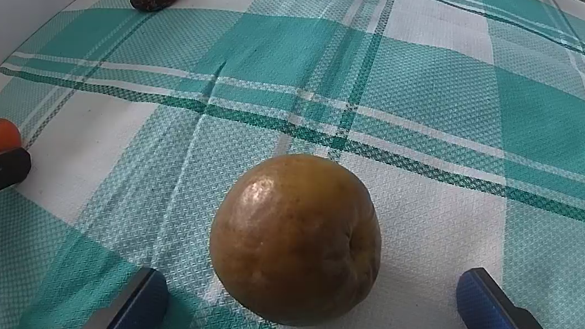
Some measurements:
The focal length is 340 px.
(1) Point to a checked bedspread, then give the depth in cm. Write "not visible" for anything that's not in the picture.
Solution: x=499, y=103, 16.0 cm
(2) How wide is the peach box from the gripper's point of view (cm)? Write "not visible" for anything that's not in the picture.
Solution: not visible
